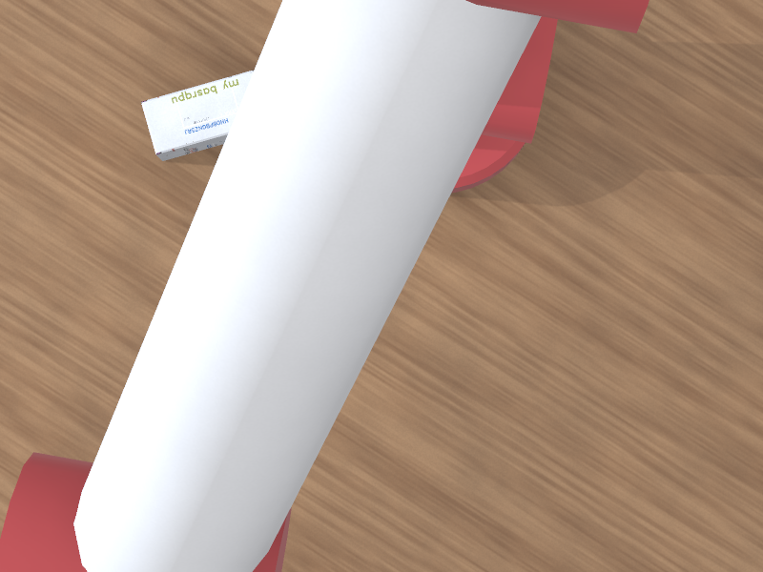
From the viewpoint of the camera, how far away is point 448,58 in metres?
0.51

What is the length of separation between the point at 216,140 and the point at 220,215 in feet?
1.68

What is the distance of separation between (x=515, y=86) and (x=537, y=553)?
0.970 ft

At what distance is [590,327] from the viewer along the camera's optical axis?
3.585 feet

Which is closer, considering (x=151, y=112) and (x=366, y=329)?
(x=366, y=329)

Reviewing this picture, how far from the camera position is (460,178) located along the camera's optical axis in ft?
3.48

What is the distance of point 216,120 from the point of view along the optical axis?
1063 mm

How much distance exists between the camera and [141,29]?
109.9cm

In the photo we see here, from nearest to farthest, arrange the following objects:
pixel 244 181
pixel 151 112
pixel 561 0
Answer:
pixel 561 0 → pixel 244 181 → pixel 151 112

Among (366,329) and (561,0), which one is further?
(366,329)

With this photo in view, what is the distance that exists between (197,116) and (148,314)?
3.97 inches

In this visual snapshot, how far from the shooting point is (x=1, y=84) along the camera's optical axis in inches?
43.22

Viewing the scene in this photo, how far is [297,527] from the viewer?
1.09m

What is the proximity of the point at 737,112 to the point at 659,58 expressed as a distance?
0.05 m

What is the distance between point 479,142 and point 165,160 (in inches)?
6.05

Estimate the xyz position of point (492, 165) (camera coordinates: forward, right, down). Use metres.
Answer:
(1.062, 0.052, -0.056)

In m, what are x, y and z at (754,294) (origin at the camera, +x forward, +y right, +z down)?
(1.093, 0.179, 0.004)

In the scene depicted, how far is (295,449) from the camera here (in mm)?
613

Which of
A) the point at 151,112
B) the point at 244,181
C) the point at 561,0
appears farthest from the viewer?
the point at 151,112

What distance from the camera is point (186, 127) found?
3.488 feet

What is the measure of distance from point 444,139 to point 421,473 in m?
0.57

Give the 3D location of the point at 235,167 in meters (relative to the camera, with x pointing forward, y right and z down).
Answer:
(0.560, -0.036, -0.029)
